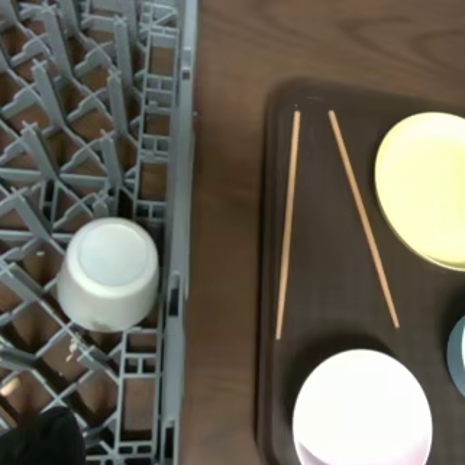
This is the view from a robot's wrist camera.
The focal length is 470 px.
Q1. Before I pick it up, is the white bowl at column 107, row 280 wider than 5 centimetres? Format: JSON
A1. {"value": true}

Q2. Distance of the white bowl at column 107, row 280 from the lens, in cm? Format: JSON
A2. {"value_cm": 30.4}

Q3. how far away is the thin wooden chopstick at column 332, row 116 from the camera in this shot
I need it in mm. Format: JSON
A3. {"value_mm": 509}

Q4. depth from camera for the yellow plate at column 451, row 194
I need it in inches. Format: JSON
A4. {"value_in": 20.5}

